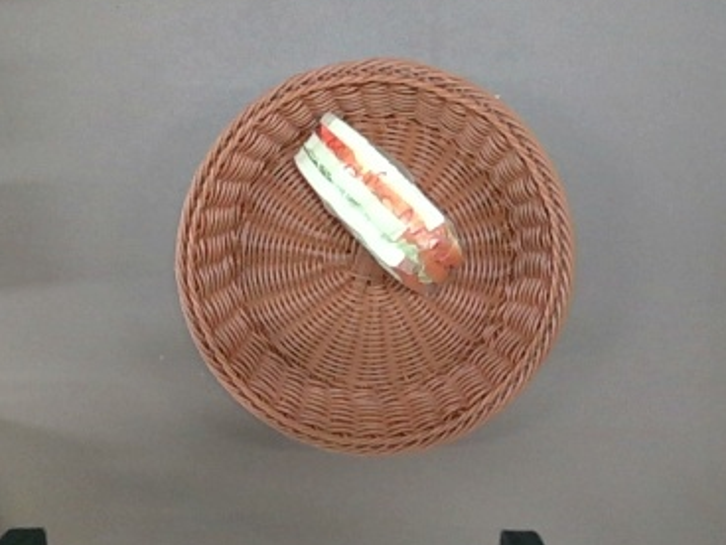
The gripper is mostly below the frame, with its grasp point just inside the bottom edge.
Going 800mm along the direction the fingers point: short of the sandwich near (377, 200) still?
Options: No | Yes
No
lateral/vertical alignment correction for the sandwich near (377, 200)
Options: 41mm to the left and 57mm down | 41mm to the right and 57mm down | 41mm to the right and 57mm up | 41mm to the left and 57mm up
41mm to the right and 57mm up
